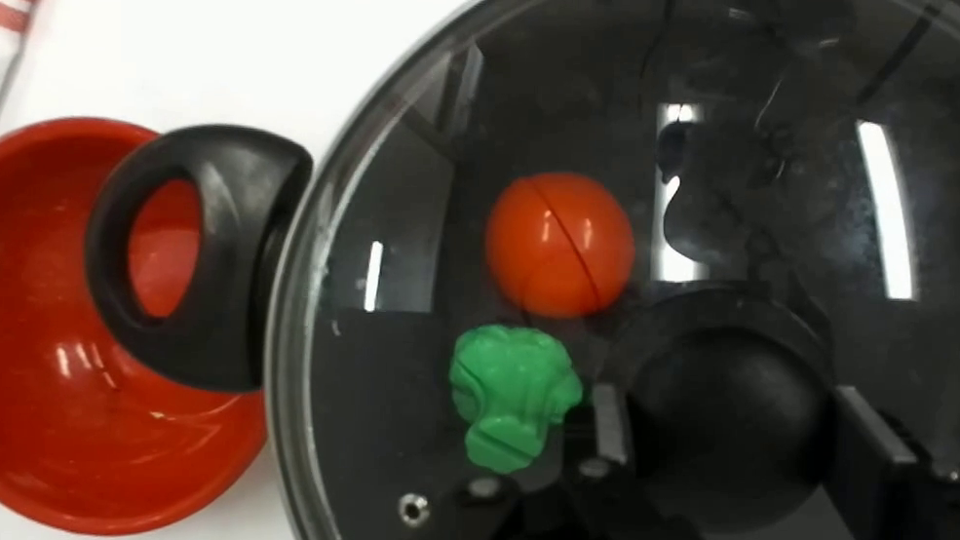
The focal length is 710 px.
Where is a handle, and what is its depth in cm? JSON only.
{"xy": [244, 167], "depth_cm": 21.6}
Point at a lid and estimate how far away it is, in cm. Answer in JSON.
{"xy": [633, 176], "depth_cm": 21.3}
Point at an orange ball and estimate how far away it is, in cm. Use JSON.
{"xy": [560, 247], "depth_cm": 21.2}
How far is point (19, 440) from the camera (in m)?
0.303
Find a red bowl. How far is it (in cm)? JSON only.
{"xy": [105, 449], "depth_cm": 31.4}
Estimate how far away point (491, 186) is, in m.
0.216
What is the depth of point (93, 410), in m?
0.322
